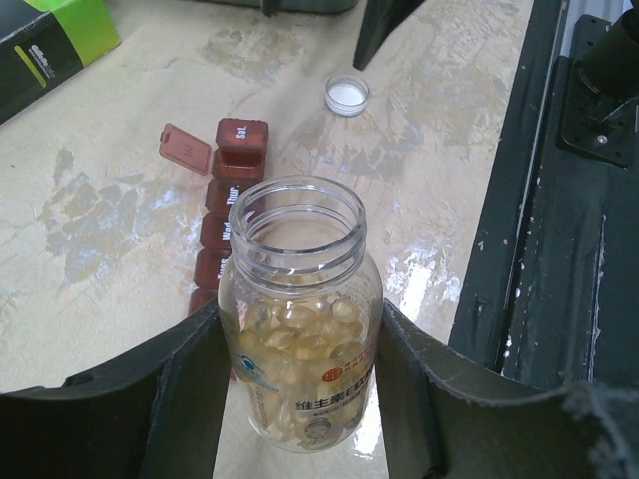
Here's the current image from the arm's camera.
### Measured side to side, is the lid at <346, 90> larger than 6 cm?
No

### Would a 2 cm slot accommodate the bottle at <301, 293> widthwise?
No

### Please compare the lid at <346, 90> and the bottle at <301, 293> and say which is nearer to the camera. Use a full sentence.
Between the lid at <346, 90> and the bottle at <301, 293>, the lens is nearest to the bottle.

